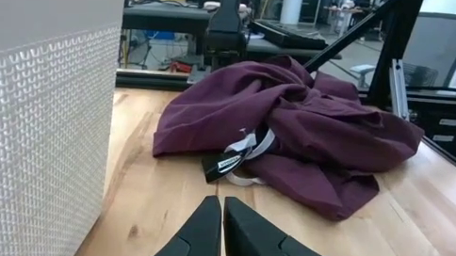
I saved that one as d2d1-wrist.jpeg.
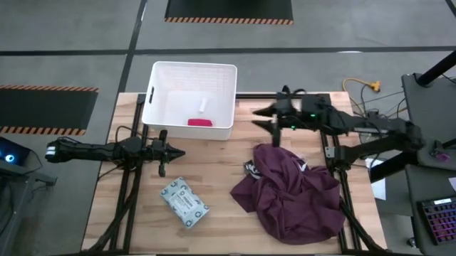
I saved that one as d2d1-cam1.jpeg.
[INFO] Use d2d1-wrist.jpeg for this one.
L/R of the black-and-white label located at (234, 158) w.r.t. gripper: right
